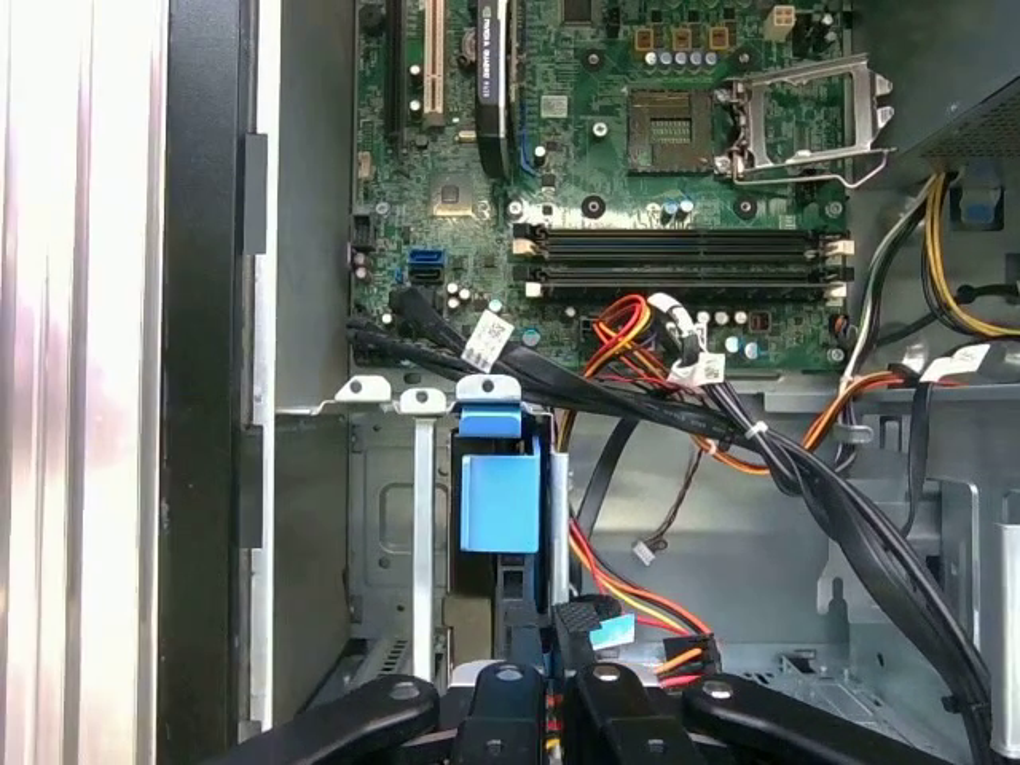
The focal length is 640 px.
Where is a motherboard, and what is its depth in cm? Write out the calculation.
Pixel: (547, 176)
Opposite edges: (356, 188), (845, 188)
Size in the image = 845 - 356 = 489 px
True size ≈ 24.2 cm
Depth = focal length * true size / size in the image = 640 * 24.2 / 489 = 31.7 cm
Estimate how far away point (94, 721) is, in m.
0.335
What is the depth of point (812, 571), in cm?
32.4
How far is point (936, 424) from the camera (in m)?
0.238
